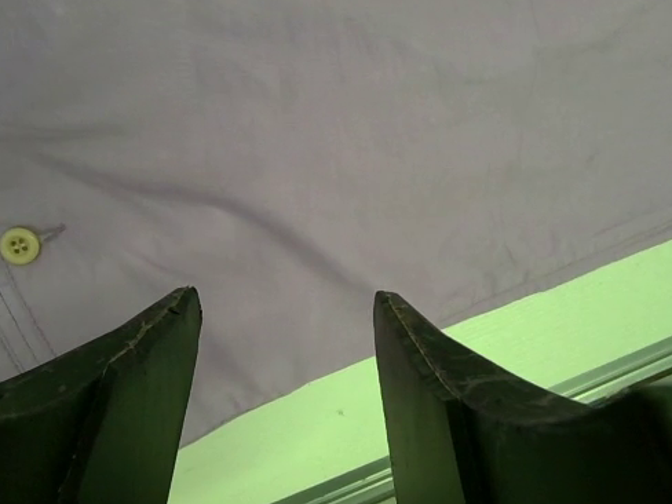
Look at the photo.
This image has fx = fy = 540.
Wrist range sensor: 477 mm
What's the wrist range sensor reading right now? 477 mm
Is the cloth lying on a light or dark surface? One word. Light
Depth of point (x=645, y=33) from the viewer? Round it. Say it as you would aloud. Twenty-eight centimetres
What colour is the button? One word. Yellow
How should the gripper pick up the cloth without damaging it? Pinch a fold gently, lift slowly
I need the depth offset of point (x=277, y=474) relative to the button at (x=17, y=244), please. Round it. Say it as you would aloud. Ten centimetres
